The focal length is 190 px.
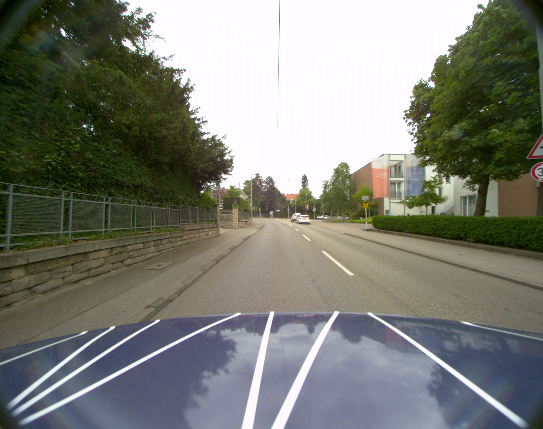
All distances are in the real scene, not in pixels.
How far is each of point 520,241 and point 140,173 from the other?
1314cm

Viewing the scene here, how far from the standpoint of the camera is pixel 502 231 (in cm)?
738

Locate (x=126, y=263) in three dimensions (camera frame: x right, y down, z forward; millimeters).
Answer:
(-3926, 1257, 5106)

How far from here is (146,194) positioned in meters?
6.00

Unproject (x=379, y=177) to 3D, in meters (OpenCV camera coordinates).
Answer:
(10.16, -3.70, 18.10)

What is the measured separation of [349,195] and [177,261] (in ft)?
109

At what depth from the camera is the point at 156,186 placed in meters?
6.46

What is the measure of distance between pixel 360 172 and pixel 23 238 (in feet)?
131

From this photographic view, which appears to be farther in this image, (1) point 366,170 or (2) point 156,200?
(1) point 366,170

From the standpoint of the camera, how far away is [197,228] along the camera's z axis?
9369 millimetres

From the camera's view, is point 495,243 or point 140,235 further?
point 495,243

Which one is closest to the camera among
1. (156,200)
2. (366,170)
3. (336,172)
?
(156,200)

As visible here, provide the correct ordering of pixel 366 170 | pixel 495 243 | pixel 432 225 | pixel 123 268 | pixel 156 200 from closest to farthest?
pixel 123 268
pixel 156 200
pixel 495 243
pixel 432 225
pixel 366 170

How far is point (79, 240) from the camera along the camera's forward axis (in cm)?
416

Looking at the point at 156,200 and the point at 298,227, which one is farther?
the point at 298,227

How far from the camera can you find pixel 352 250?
8.52 m

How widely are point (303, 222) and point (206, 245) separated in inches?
820

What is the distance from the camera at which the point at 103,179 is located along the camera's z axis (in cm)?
447

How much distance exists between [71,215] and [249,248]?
6.58 m

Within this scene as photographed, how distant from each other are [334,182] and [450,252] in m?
29.5

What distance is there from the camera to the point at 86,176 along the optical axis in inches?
162

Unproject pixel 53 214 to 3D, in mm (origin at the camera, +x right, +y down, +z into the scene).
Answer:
(-4292, -46, 3741)

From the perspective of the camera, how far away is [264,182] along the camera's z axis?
2939 inches
